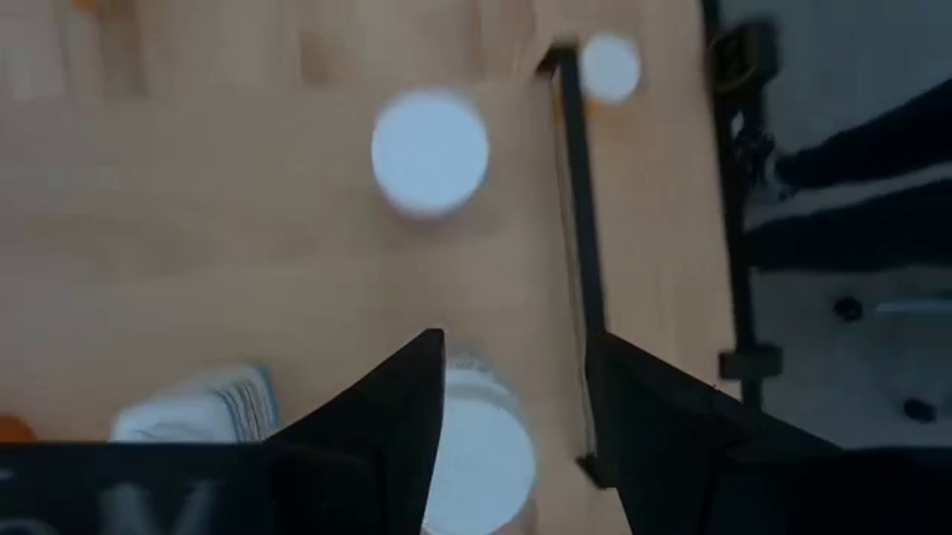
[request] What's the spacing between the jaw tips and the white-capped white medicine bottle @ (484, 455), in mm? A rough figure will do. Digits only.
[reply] 58
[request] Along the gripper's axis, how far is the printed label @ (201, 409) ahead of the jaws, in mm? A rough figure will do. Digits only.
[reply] 29
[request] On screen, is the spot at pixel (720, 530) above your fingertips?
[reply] no
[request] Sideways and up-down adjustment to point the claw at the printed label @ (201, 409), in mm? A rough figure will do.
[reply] 97 to the left; 36 down
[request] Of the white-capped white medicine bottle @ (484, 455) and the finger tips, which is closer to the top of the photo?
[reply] the finger tips
